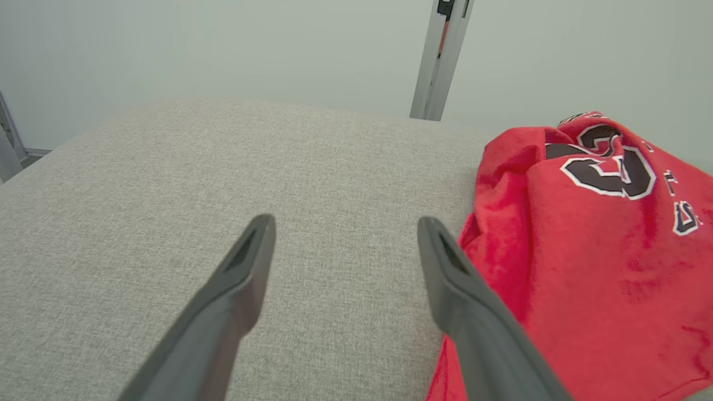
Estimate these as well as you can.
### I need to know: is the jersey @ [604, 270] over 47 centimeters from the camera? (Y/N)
N

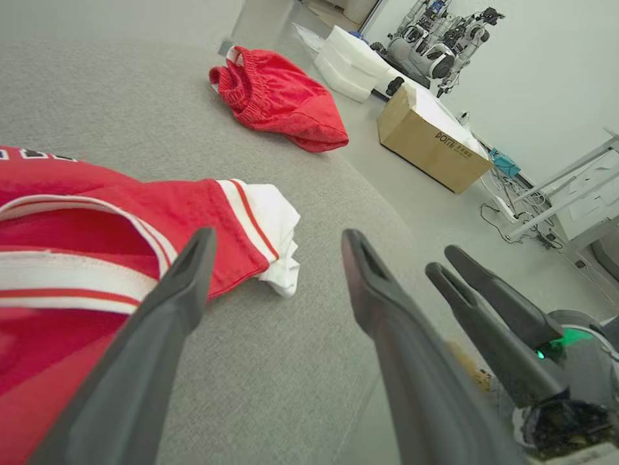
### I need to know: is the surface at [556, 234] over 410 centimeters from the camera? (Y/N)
N

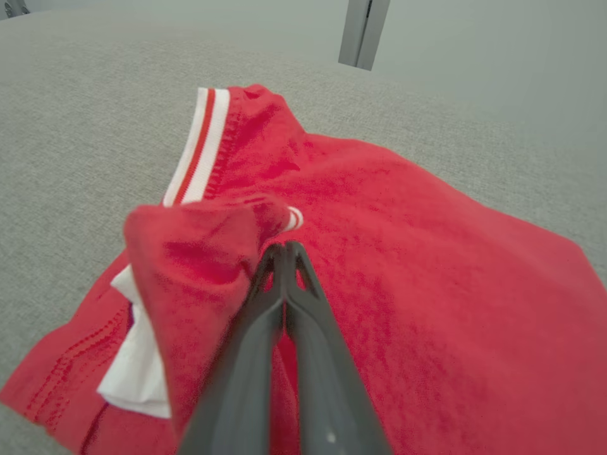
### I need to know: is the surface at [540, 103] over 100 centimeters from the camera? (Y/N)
N

